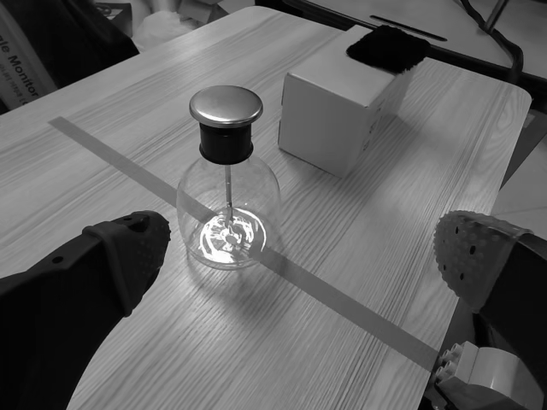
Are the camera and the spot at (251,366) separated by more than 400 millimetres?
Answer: No.
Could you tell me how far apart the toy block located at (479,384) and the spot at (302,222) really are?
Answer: 203 millimetres.
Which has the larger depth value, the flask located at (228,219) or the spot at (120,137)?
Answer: The spot at (120,137).
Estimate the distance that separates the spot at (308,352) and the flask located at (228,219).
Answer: 127 millimetres.
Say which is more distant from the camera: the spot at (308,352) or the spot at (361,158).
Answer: The spot at (361,158).
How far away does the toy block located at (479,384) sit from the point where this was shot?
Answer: 233 millimetres.
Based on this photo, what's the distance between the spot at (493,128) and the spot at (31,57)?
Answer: 696 millimetres.
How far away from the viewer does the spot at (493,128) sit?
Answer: 489 millimetres.
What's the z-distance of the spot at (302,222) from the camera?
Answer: 360 millimetres.
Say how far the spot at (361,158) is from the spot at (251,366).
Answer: 285 millimetres.
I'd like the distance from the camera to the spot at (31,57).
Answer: 500 millimetres.
